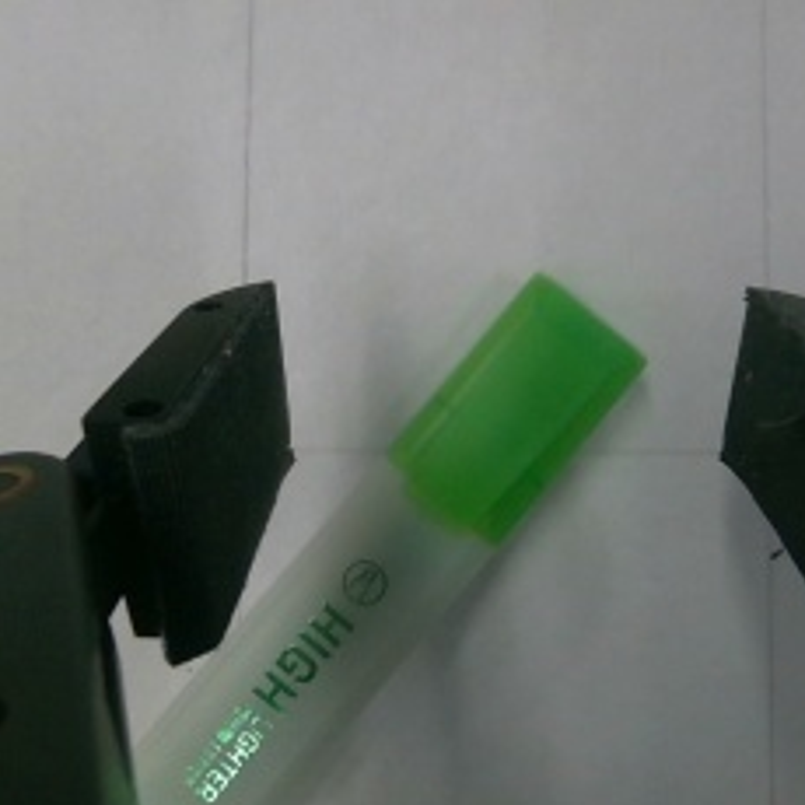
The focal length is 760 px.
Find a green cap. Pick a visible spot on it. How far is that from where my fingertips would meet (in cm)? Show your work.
Where the fingertips would meet: pixel (492, 380), depth: about 10.8 cm
Green cap: pixel (519, 407), depth: about 12.1 cm
Forward = object depth - fingertip depth = 12.1 - 10.8 = 1.3 cm
Right of the fingertips: about 0.5 cm
Down from the fingertips: about 0.4 cm
Distance = sqrt(forward^2 + right^2 + down^2) = sqrt(1.3^2 + 0.5^2 + 0.4^2) = 1.4 cm
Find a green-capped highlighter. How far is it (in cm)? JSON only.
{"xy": [418, 533], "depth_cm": 12.0}
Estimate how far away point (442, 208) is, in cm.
13.5
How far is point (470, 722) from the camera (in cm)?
13.2
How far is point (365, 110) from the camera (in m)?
0.137
